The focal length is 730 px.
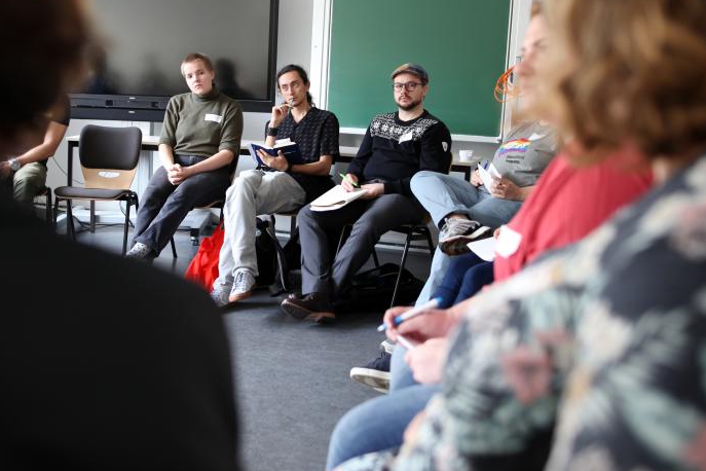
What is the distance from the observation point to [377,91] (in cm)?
523

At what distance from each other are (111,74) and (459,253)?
3.60m

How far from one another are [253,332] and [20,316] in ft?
9.58

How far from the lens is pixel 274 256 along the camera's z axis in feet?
13.8

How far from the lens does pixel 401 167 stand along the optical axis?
3.96 meters

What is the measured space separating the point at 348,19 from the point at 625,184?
423 cm

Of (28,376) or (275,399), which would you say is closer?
(28,376)

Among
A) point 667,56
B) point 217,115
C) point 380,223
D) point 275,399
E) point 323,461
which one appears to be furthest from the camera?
point 217,115

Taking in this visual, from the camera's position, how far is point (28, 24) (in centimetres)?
49

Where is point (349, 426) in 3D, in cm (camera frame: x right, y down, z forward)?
(-1, 32, 124)

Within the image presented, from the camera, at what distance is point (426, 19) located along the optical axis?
200 inches

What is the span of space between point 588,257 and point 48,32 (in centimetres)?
46

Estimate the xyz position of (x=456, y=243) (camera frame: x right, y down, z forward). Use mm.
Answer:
(400, 28, 2890)

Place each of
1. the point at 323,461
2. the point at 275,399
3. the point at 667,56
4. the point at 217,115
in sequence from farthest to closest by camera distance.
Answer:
the point at 217,115 → the point at 275,399 → the point at 323,461 → the point at 667,56

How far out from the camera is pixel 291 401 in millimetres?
2573

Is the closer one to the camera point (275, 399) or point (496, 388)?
point (496, 388)

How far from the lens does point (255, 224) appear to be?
12.8 ft

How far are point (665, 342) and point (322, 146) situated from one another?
3.78 m

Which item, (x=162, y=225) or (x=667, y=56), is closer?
(x=667, y=56)

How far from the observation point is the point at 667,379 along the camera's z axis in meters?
0.50

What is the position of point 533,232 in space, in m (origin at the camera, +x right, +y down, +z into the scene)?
(0.33, -0.01, 1.38)

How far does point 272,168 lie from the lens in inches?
159

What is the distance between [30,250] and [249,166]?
521 cm
